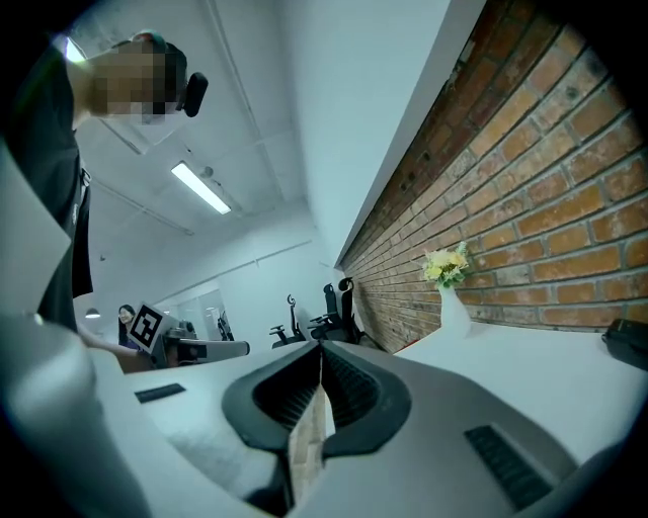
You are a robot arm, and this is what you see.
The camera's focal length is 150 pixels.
- Find the distance between the strip light at (198, 188) and the camera.
- Roughly 1.58 m from the viewpoint.
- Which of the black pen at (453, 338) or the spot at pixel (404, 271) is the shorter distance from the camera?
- I don't see the black pen anywhere in the frame.
